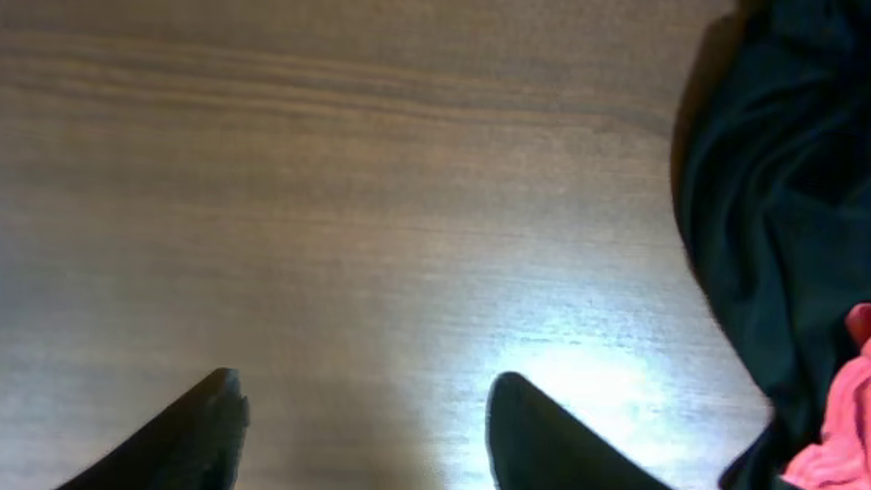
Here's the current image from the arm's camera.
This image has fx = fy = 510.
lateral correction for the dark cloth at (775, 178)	right
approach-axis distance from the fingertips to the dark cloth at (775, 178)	225 millimeters
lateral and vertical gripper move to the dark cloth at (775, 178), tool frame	right 255 millimeters; down 42 millimeters
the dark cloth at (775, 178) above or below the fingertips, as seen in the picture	above
